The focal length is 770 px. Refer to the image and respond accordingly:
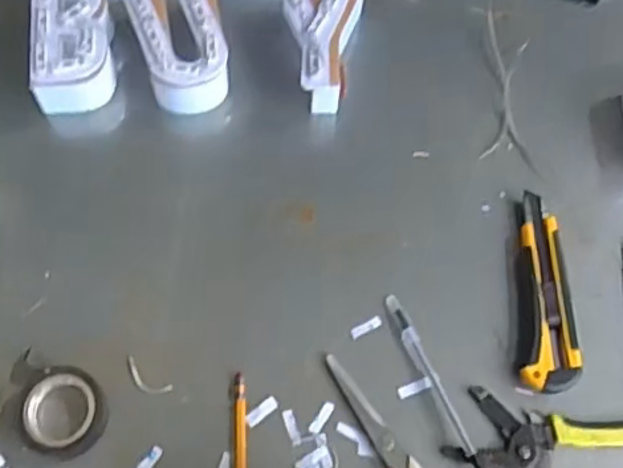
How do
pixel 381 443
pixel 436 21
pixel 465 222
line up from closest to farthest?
1. pixel 381 443
2. pixel 465 222
3. pixel 436 21

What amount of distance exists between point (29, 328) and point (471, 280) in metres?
0.334

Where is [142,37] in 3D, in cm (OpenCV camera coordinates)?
(-13.6, -15.8, 61.6)

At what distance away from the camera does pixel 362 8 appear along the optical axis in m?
0.685

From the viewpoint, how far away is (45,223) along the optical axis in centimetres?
60.1

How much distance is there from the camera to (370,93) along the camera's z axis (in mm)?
664

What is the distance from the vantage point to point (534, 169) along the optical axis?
0.628m

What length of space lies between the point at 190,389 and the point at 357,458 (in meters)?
0.128

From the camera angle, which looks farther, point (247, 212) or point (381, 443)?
point (247, 212)

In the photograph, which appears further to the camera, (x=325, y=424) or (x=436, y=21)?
(x=436, y=21)

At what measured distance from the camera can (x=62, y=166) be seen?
631mm

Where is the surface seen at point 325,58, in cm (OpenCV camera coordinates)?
(1.1, -14.0, 61.4)

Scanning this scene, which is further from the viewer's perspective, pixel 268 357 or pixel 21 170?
pixel 21 170

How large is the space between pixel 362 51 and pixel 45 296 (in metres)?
0.337

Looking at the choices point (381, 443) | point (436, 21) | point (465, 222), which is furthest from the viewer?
point (436, 21)

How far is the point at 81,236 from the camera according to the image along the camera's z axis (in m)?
0.596

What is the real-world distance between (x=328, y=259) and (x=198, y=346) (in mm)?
125

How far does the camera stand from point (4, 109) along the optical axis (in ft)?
2.145

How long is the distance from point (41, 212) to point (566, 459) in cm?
43.4

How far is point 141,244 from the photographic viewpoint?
1.950ft

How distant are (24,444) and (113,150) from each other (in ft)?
0.805

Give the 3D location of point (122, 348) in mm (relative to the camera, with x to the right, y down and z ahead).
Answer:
(-138, 84, 562)

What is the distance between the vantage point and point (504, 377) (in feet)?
1.847
